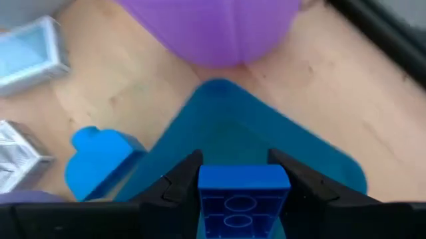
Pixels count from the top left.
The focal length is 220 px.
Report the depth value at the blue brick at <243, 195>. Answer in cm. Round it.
7 centimetres

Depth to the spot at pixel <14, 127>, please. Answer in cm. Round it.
23 centimetres

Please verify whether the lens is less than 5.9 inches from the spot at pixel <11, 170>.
no

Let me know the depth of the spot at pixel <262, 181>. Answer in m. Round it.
0.07 metres

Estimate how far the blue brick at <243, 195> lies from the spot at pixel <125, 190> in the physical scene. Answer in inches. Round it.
5 inches

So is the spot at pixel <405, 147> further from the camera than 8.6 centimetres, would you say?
yes

